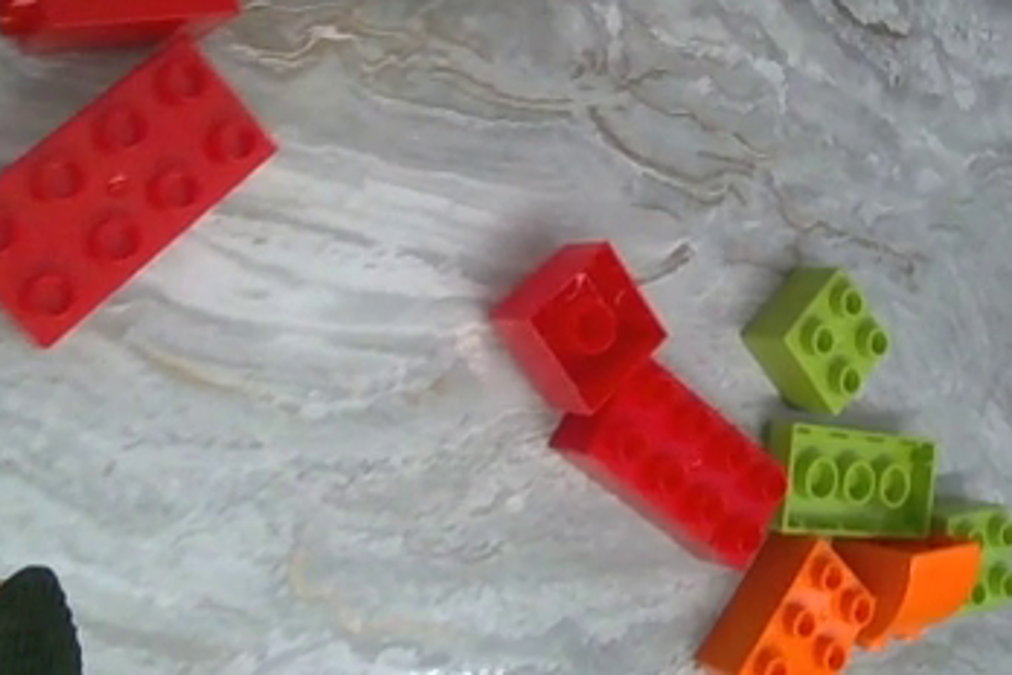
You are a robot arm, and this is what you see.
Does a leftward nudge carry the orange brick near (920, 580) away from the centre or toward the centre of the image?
Toward the centre.
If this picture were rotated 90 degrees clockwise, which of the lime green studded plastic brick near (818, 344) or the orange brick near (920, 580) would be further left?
The orange brick.
